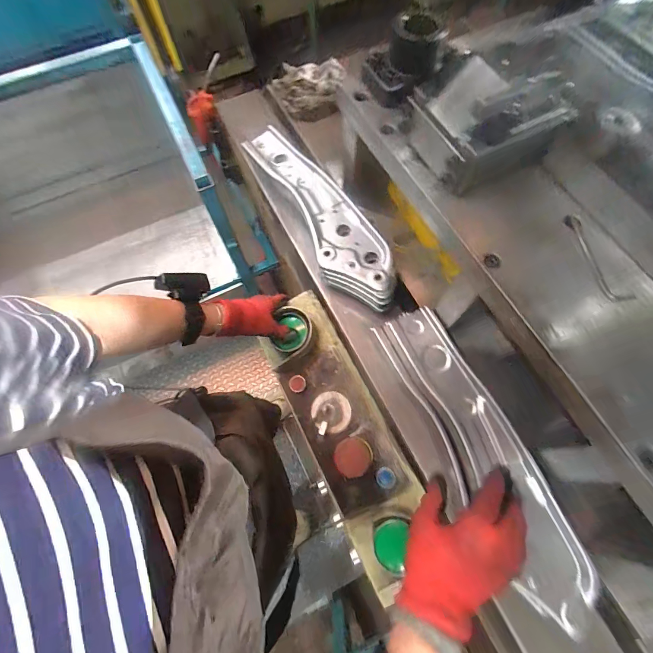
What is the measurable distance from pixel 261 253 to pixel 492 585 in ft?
3.984

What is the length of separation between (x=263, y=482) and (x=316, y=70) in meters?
0.874

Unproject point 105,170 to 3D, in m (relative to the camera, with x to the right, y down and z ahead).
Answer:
(-0.778, -0.547, 1.213)

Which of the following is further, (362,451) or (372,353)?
(372,353)

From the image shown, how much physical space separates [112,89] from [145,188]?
1.012 feet

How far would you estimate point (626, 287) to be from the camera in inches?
16.56

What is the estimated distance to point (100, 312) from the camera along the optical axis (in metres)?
0.396

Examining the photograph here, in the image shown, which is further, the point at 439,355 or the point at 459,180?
the point at 439,355

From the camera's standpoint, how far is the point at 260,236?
4.141 ft

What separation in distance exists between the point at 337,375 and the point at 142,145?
1.177m

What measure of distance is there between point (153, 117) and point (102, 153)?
0.714ft

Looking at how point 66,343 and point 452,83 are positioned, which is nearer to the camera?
point 66,343

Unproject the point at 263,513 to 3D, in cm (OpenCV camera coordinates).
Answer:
(-6.5, 19.2, 35.4)

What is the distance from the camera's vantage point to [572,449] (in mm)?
418

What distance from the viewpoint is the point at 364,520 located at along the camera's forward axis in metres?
0.537

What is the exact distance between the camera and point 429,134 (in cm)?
43.8

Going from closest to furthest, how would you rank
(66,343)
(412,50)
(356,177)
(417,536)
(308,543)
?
(66,343) < (417,536) < (412,50) < (356,177) < (308,543)

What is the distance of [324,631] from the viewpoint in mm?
1171

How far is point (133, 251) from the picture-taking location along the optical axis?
1219 millimetres

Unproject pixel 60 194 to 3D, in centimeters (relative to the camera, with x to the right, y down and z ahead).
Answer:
(-92.5, -45.9, 120.1)

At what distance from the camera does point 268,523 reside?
0.353 meters

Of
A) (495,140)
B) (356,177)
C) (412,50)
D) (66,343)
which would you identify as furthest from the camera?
(356,177)

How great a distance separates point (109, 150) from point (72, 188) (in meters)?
0.183
